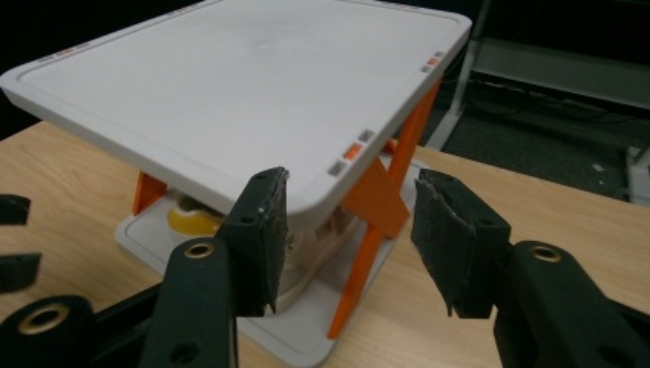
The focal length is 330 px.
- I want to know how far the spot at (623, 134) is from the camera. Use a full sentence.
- Along the camera's viewing axis, the spot at (623, 134) is 1428 mm out.
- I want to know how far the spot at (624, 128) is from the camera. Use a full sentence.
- Along the camera's viewing axis, the spot at (624, 128) is 1466 mm out.
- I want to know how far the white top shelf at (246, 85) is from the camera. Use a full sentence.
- Along the camera's viewing axis, the white top shelf at (246, 85) is 201 mm out.
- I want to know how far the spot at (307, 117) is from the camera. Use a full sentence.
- Along the camera's viewing axis, the spot at (307, 117) is 174 mm out.
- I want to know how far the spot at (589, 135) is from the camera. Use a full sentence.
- Along the camera's viewing axis, the spot at (589, 135) is 1427 mm out.
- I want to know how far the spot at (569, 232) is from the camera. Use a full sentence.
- Along the camera's viewing axis, the spot at (569, 232) is 324 mm out.
